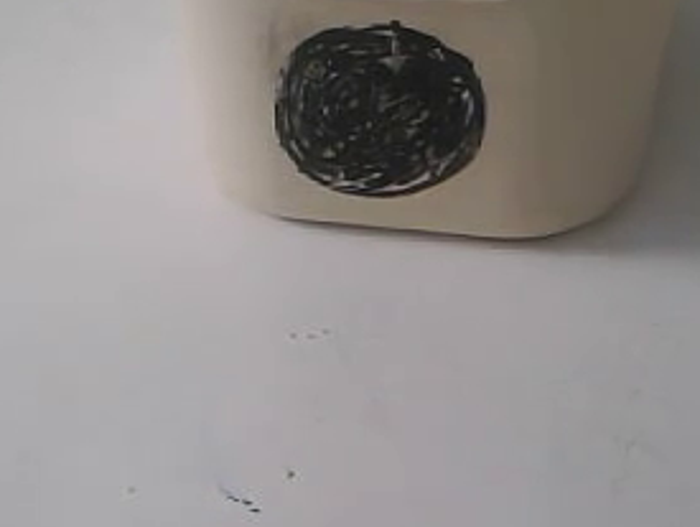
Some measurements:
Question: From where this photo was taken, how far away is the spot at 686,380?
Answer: 0.370 m

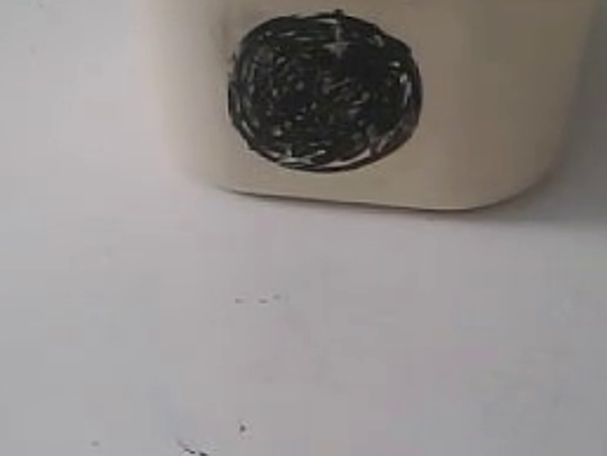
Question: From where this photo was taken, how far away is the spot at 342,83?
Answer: 0.390 m

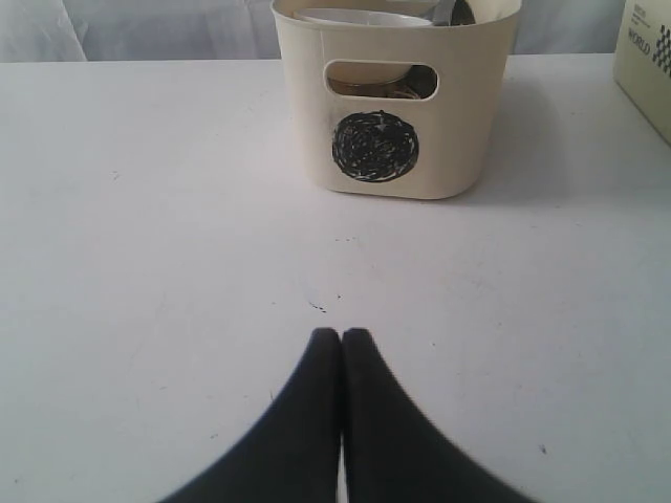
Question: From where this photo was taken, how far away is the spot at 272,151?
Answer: 0.499 m

